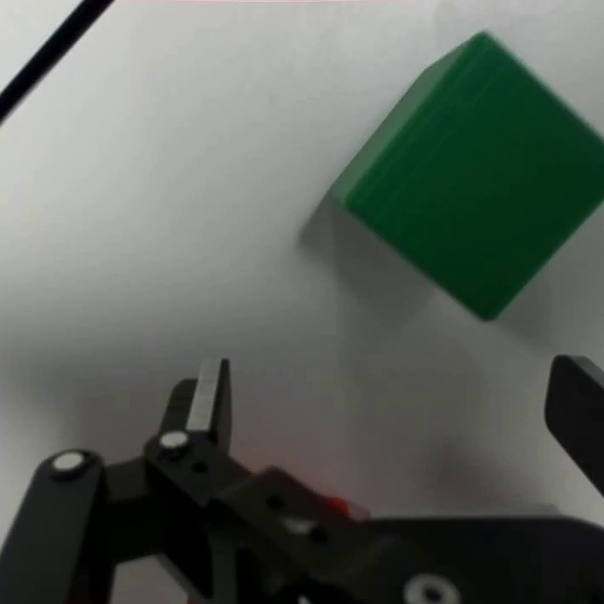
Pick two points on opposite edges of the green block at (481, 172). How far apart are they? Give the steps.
Actual size ≈ 5.0 cm
Edges: (404, 258), (553, 92)
Size in the image = √((553 − 404)² + (258 − 92)²) = 223 px
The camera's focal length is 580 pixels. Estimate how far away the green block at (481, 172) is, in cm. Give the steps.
Distance = focal length × actual size ÷ size in the image = 580 × 5.0 ÷ 223 = 13.0 cm
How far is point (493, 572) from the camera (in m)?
0.08
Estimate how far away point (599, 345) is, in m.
0.20
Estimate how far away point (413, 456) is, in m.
0.21
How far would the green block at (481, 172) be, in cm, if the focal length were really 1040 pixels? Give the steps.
Distance = focal length × actual size ÷ size in the image = 1040 × 5.0 ÷ 223 = 23.3 cm
